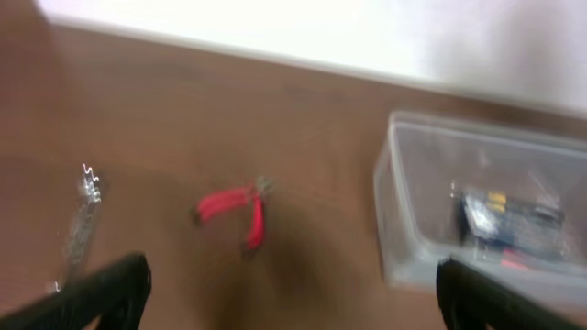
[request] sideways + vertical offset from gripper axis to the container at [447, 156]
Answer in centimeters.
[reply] Shift 20.5 cm right and 9.4 cm down.
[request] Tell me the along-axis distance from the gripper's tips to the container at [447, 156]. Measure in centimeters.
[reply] Close to 29.7 cm.
